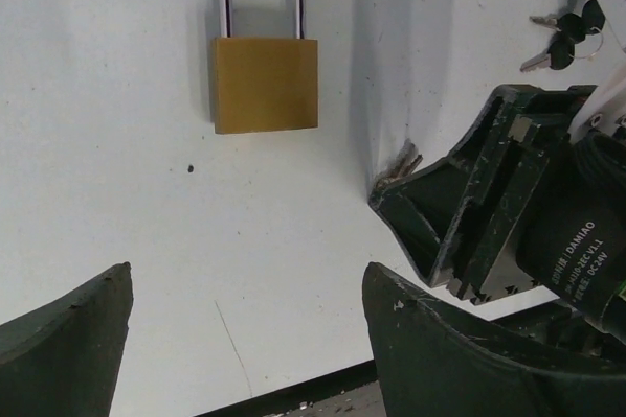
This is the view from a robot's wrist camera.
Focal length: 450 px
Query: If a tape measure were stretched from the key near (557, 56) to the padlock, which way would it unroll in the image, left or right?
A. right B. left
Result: B
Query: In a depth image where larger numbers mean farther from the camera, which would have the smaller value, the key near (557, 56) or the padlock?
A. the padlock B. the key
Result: A
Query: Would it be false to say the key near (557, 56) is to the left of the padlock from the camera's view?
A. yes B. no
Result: A
